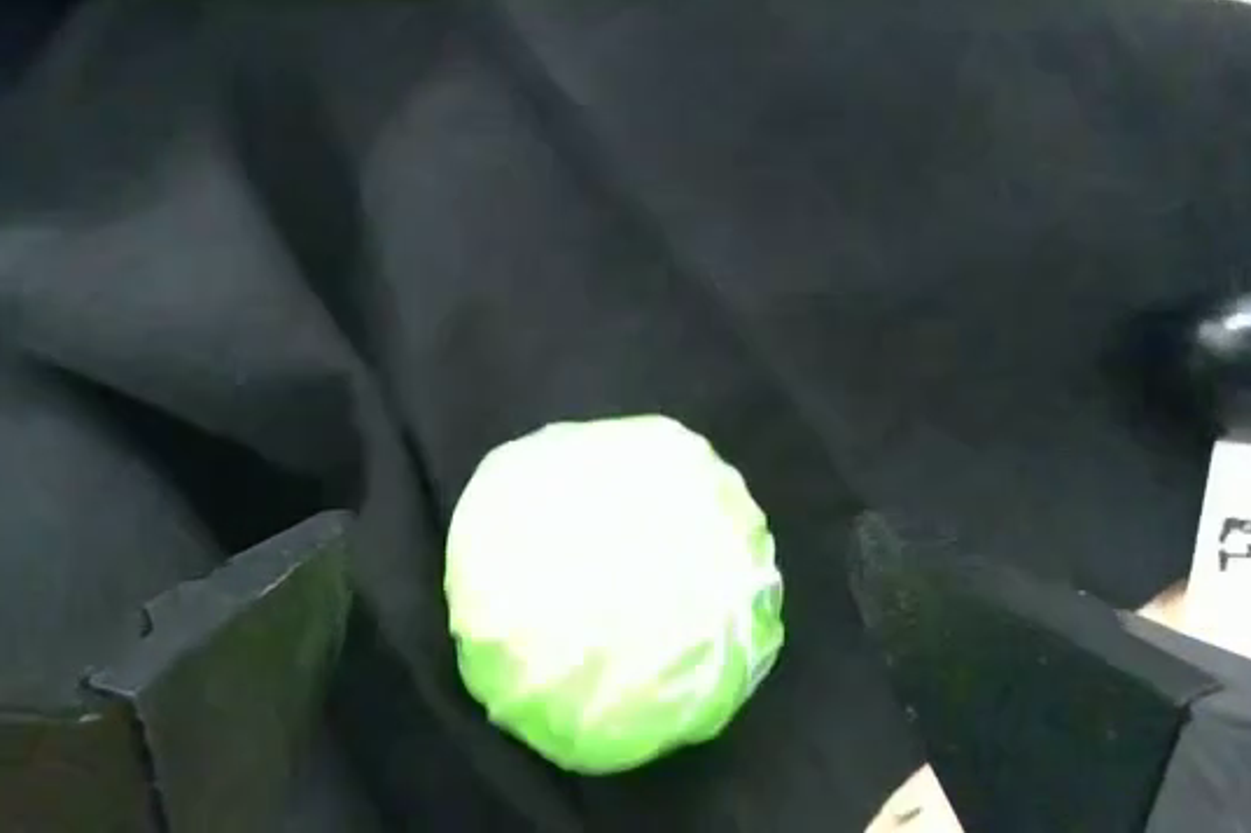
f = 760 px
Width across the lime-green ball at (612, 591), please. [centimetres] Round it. 5
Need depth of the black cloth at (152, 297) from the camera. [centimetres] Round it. 11
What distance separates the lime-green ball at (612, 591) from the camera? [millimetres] 96
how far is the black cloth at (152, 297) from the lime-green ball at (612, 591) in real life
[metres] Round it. 0.08
